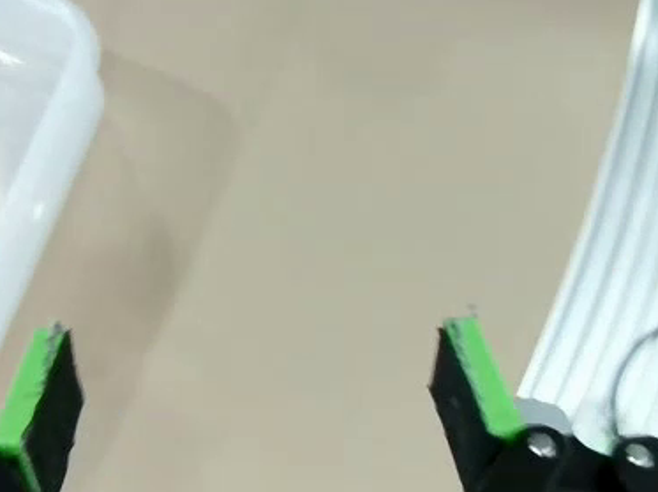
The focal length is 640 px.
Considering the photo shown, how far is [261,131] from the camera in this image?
0.47 metres

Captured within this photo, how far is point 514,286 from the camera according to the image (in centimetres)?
47.5

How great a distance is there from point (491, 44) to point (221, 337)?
31.2 cm

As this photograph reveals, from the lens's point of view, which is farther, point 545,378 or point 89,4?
point 545,378

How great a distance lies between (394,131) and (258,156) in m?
0.10

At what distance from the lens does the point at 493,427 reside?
0.11 meters

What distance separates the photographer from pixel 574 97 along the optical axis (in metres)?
0.49

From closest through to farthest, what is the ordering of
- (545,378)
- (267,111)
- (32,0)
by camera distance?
(32,0), (267,111), (545,378)

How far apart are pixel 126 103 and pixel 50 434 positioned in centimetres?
39.4

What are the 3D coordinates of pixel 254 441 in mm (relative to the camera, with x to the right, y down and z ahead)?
(-52, 143, 449)

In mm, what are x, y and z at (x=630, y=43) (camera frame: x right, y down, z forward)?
(269, -174, 503)

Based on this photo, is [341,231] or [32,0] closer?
[32,0]

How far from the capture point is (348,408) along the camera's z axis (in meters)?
0.46

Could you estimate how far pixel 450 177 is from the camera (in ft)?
1.57

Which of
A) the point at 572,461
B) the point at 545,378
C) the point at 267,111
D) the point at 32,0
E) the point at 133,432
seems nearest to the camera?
the point at 572,461

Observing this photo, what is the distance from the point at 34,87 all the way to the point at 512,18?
39.1cm

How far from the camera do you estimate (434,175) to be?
0.48 metres

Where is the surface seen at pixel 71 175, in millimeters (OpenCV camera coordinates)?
(-186, -51, 437)

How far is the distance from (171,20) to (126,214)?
15.9 cm

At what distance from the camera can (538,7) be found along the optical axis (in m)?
0.50

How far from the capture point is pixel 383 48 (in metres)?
0.48

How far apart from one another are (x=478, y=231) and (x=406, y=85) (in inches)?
4.91

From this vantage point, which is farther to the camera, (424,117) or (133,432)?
(424,117)
